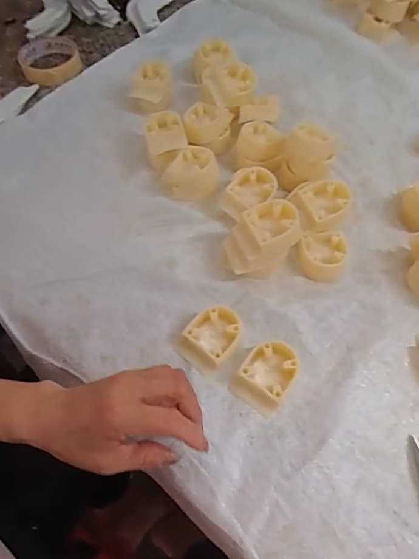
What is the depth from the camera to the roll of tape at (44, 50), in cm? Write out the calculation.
Opposite edges: (17, 61), (82, 61)
Actual size across the view ≈ 9.1 cm
Size in the image = 82 − 17 = 65 px
Focal length ≈ 400 px
Distance from the camera = focal length × actual size ÷ size in the image = 400 × 9.1 ÷ 65 = 56.0 cm
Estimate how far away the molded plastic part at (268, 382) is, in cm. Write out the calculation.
Opposite edges: (286, 344), (247, 403)
Actual size across the view ≈ 6.3 cm
Size in the image = √((286 − 247)² + (403 − 344)²) = 71 px
Distance from the camera = focal length × actual size ÷ size in the image = 400 × 6.3 ÷ 71 = 35.5 cm
